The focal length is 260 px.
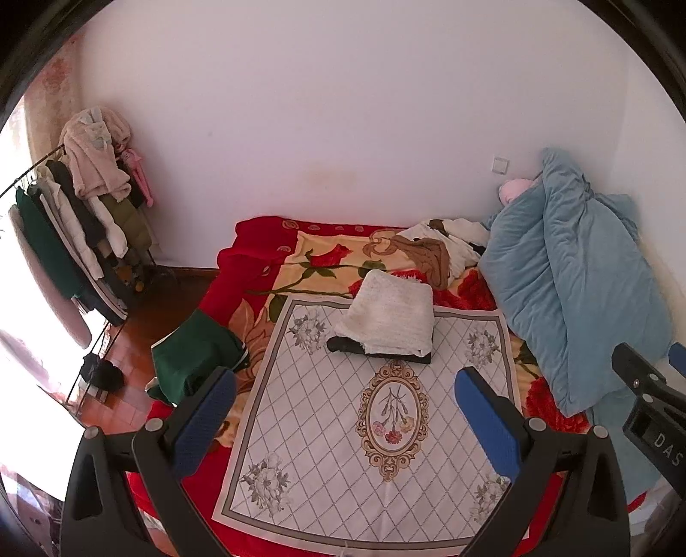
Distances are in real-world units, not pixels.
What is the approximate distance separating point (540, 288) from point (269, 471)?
1063mm

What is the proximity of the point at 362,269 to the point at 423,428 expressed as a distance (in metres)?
0.683

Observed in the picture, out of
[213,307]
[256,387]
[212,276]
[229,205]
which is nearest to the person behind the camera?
[256,387]

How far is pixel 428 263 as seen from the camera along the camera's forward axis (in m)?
1.080

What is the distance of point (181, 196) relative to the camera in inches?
52.71

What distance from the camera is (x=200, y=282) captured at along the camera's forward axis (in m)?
1.728

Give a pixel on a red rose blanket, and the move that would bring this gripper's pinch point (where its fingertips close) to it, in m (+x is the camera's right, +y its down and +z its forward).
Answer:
[257, 266], offset (-0.377, -0.146, 0.975)

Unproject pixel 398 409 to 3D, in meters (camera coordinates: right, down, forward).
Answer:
(0.158, 0.339, 0.681)

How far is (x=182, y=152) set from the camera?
1.135 m

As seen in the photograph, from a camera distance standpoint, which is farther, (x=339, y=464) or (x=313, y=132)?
(x=313, y=132)

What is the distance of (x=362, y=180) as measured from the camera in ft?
3.870

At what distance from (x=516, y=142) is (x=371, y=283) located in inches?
38.72

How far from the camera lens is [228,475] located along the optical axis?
526mm

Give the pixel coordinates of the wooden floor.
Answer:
[142, 317]

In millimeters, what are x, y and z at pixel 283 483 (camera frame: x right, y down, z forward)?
(-153, 491, 522)

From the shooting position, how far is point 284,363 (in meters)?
0.792

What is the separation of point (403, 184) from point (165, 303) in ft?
5.759

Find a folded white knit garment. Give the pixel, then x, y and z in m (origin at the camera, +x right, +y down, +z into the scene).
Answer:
[392, 317], at (0.144, 0.076, 0.749)

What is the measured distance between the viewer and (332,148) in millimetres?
1090

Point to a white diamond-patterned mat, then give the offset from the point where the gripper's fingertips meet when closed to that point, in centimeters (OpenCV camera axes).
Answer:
(343, 429), offset (0.0, 34.2, 51.4)

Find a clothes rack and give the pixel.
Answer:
(82,223)

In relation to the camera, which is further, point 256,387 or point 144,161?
point 144,161

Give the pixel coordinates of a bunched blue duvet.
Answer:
(570, 274)
